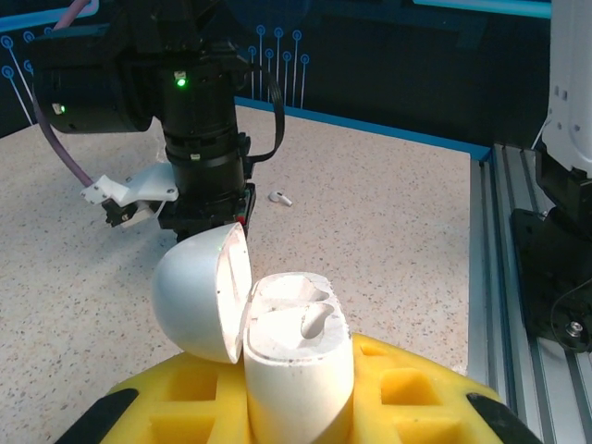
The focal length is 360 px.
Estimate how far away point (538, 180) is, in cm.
35.1
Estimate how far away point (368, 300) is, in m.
0.349
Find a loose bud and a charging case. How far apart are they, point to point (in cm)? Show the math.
Loose bud: pixel (279, 197), depth ≈ 46.0 cm
Charging case: pixel (298, 369), depth ≈ 5.7 cm
Gap across the image ≈ 5.8 cm
Depth gap = 46.0 - 5.7 = 40.3 cm
Straight-line distance = √(gap across the image² + depth gap²) = √(5.8² + 40.3²) = 40.7 cm
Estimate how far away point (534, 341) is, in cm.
32.3
